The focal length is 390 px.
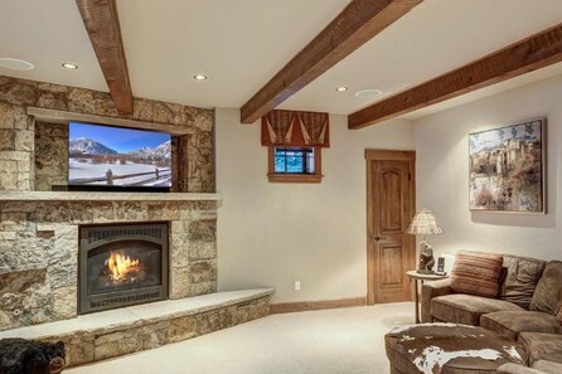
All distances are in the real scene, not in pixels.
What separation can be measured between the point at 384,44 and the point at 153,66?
1.88 meters

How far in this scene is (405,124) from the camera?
18.7 ft

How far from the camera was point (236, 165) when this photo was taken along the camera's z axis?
483 cm

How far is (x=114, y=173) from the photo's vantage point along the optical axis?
4.07 m

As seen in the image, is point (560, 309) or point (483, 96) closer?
point (560, 309)

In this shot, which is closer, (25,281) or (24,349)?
(24,349)

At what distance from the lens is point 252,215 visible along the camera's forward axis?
491 centimetres

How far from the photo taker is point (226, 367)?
3.29 metres

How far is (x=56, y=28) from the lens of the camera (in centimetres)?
249

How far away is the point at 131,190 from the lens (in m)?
4.17

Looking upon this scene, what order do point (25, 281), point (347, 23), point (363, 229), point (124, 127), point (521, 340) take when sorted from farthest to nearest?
point (363, 229) → point (124, 127) → point (25, 281) → point (521, 340) → point (347, 23)

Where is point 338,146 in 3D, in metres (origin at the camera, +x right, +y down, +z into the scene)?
(0.77, -0.54, 5.37)

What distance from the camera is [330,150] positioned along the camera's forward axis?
5.33 metres

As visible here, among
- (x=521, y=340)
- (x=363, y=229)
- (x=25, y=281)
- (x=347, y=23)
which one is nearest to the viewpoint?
(x=347, y=23)

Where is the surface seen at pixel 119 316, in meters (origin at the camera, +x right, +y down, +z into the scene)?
(-1.56, 1.25, 3.63)

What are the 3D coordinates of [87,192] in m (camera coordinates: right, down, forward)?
(-1.93, 0.05, 3.79)

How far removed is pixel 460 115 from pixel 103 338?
4.67 m

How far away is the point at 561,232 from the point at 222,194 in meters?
3.48

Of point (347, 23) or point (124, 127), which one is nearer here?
point (347, 23)

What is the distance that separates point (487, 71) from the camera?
10.9 feet

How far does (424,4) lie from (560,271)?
104 inches

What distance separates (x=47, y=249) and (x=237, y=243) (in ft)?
6.87

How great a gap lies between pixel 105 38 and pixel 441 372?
2.89 meters
